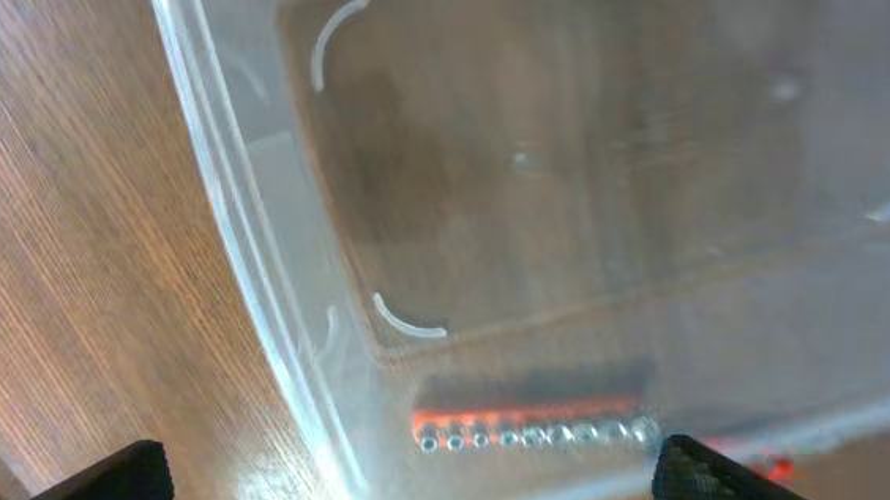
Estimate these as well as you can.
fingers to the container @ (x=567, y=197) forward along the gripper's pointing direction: 15.3 cm
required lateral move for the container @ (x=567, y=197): right
